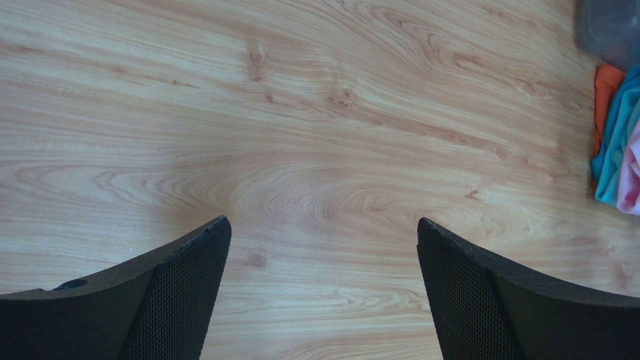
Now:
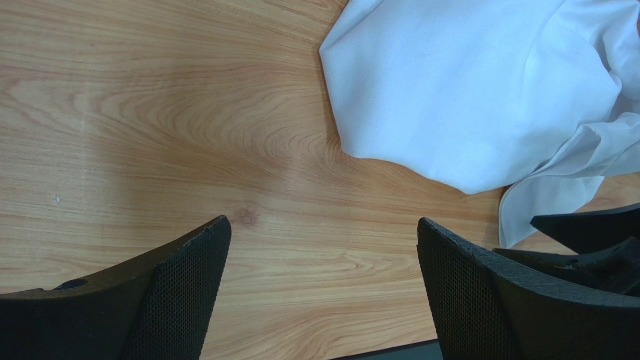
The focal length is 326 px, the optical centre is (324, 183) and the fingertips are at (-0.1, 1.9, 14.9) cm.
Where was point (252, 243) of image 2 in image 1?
[262, 281]
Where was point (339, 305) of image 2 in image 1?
[337, 336]
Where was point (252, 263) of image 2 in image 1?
[262, 297]
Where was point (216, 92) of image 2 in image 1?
[235, 172]
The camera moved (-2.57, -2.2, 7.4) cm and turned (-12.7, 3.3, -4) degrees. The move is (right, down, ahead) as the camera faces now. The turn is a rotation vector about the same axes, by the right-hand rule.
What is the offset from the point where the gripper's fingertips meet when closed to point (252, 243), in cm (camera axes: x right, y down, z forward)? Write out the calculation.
Match in image 1: (262, 281)
Lens distortion: small
Corrected for the turn = (262, 281) rotated by (12.7, -3.3, 4) degrees = (241, 202)
Parallax in y = 202 − 243 = -41 px
Pixels from centre = 202 − 183 = 19 px
Depth = (focal length × move down − pixels from centre × move ahead) ÷ parallax = (326 × (-2.2) − 19 × 7.4) ÷ (-41) = (-717.2 − 140.6) ÷ (-41) = -857.8 ÷ (-41) = 20.9 cm
Right of the camera = (x − centre x) × depth ÷ focal length = (252 − 324) × 20.9 ÷ 326 = -4.6 cm
Down from the camera = (y − centre y) × depth ÷ focal length = (243 − 183) × 20.9 ÷ 326 = 3.8 cm
Offset = (right, down, depth) − fingertips = (-4.6, 3.8, 20.9) − (-0.1, 1.9, 14.9) = (-4.5, 1.9, 6.0) cm
Between the fingers? no
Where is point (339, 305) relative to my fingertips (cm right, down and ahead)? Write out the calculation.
Match in image 1: (337, 336)
Lens distortion: small
Corrected for the turn = (337, 336) rotated by (12.7, -3.3, 4) degrees = (310, 255)
Parallax in y = 255 − 305 = -50 px
Pixels from centre = 255 − 183 = 72 px
Depth = (focal length × move down − pixels from centre × move ahead) ÷ parallax = (326 × (-2.2) − 72 × 7.4) ÷ (-50) = (-717.2 − 532.8) ÷ (-50) = -1250 ÷ (-50) = 25.0 cm
Right of the camera = (x − centre x) × depth ÷ focal length = (339 − 324) × 25.0 ÷ 326 = 1.2 cm
Down from the camera = (y − centre y) × depth ÷ focal length = (305 − 183) × 25.0 ÷ 326 = 9.4 cm
Offset = (right, down, depth) − fingertips = (1.2, 9.4, 25.0) − (-0.1, 1.9, 14.9) = (1.3, 7.5, 10.1) cm
Between the fingers? no
